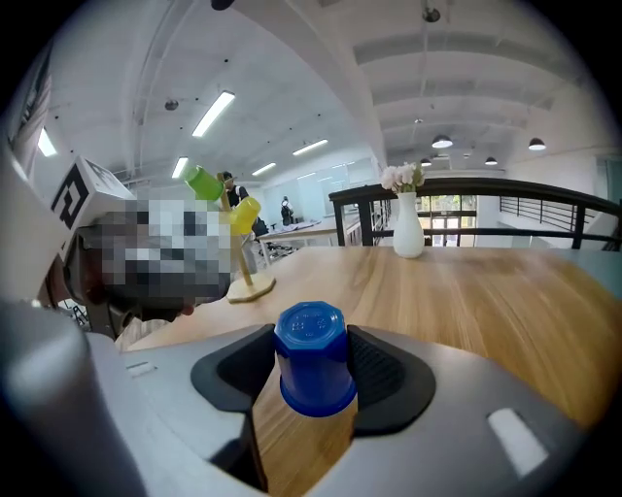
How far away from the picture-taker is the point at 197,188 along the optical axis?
26.7 cm

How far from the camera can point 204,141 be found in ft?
9.765

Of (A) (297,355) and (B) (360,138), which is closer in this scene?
(A) (297,355)

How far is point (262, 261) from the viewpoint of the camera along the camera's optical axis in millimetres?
3368

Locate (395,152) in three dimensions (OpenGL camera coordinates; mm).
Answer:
(3591, 4213, -5017)

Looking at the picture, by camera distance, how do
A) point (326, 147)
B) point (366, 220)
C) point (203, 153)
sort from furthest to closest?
1. point (326, 147)
2. point (203, 153)
3. point (366, 220)

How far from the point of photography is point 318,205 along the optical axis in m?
5.558

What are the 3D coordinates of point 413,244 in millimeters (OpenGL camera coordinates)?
(302, 22, -378)

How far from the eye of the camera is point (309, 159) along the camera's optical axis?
4991 mm

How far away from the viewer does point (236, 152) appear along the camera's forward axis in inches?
169.31

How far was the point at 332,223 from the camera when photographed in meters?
1.448

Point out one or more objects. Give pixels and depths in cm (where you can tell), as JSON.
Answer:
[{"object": "black railing", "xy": [485, 186]}, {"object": "blue cup", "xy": [313, 358], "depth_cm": 7.0}]

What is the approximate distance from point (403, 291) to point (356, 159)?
531.5cm

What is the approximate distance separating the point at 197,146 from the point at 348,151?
4.716 meters

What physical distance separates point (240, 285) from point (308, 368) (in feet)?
1.352

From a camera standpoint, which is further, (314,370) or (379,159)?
(379,159)

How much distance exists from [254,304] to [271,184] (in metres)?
6.657

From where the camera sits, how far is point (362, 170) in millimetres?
4623
